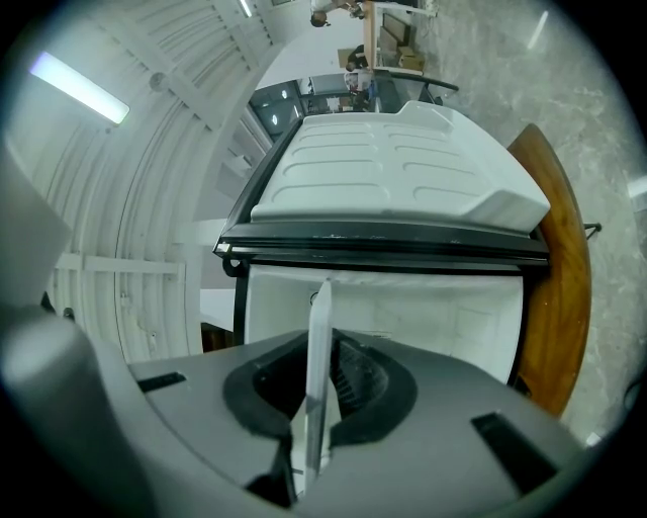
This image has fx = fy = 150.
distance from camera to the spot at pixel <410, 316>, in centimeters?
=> 35.3 centimeters.
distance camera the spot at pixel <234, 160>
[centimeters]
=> Roughly 453.3 centimeters from the viewpoint.
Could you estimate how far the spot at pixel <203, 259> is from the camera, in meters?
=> I'd estimate 1.533 meters.
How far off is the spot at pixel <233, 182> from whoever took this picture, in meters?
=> About 4.601 meters.
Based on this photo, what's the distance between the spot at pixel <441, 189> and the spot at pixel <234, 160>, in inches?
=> Estimated: 256.9 inches.
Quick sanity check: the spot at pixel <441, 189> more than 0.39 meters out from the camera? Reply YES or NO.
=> NO.
